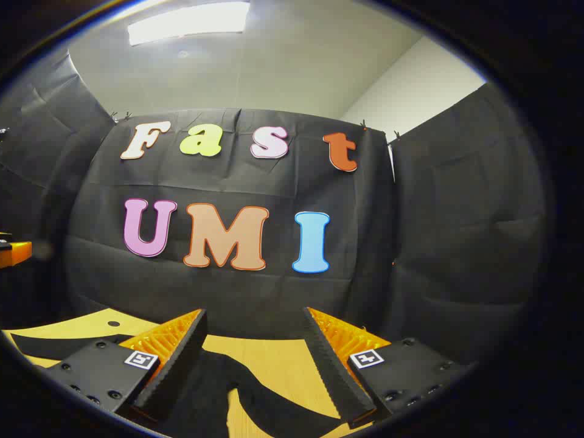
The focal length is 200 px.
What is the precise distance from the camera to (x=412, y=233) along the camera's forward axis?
3.054ft

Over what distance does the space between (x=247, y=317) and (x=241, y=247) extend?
36.7 centimetres

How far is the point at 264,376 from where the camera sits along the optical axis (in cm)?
39.7

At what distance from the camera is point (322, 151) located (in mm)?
1159

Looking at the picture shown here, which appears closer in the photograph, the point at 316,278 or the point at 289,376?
the point at 289,376

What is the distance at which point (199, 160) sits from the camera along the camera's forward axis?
3.290 feet

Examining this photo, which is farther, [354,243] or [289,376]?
[354,243]

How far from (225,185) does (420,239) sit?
1.041m

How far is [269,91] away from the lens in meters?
1.987

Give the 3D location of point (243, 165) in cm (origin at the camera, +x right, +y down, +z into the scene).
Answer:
(-25.3, -33.5, 103.8)

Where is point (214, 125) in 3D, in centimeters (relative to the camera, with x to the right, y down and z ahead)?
(-46.8, -72.2, 112.4)

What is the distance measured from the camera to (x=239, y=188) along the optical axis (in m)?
0.980

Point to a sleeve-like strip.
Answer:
[61,345]

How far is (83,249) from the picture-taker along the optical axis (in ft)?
2.198

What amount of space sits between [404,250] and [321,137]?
2.990ft

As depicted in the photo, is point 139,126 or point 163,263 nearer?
point 163,263

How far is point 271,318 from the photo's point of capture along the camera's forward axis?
796 millimetres

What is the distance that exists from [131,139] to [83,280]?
114.1 cm
